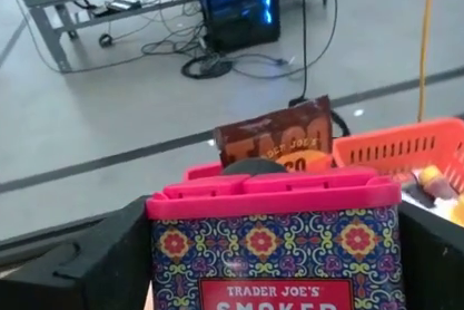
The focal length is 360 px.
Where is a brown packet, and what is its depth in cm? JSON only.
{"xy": [276, 141], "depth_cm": 23.1}
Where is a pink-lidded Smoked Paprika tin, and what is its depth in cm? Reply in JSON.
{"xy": [274, 257], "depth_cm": 8.4}
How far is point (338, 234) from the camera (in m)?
0.08
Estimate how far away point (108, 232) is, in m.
0.08
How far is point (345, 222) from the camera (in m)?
0.08
